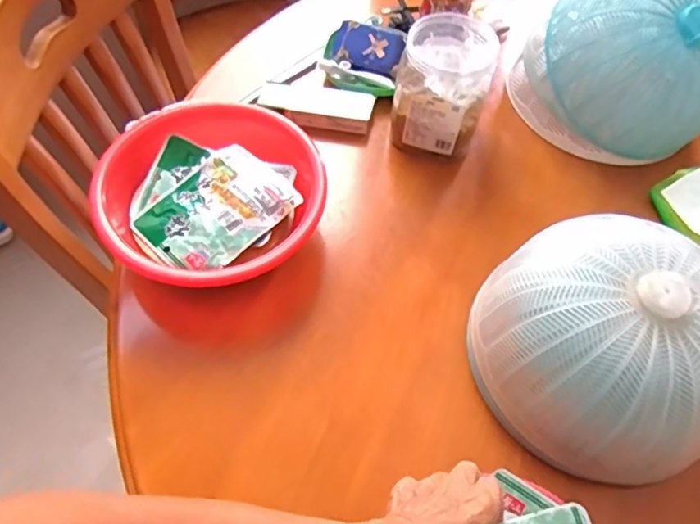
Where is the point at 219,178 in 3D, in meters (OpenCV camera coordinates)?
(-0.140, -0.089, 0.614)

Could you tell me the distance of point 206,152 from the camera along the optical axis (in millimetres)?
637

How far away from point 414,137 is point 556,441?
377 mm

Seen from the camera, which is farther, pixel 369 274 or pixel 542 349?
pixel 369 274

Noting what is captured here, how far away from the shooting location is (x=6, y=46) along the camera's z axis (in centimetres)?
60.2

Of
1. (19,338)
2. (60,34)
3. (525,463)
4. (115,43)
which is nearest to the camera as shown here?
(525,463)

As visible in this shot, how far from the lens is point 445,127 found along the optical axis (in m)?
0.667

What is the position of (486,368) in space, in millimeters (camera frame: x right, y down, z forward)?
(127, 98, 534)

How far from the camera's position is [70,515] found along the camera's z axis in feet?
0.937

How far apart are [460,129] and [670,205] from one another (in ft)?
0.815

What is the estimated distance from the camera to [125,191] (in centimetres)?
62.6

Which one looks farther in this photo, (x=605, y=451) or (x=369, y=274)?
(x=369, y=274)

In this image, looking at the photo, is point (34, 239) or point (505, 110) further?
point (505, 110)

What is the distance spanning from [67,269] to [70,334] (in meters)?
0.778

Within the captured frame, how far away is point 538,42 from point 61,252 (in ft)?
2.046

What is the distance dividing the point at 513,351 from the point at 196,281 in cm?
29.4

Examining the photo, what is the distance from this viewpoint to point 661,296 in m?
0.467

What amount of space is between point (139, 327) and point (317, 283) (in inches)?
7.31

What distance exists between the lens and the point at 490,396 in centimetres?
54.0

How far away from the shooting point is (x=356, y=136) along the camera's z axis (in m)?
0.734

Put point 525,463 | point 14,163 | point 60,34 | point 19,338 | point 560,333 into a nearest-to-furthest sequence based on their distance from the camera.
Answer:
point 560,333 < point 525,463 < point 14,163 < point 60,34 < point 19,338

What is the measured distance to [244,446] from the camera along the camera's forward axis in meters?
0.523

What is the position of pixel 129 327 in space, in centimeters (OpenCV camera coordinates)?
(-22.2, 6.5, 57.8)
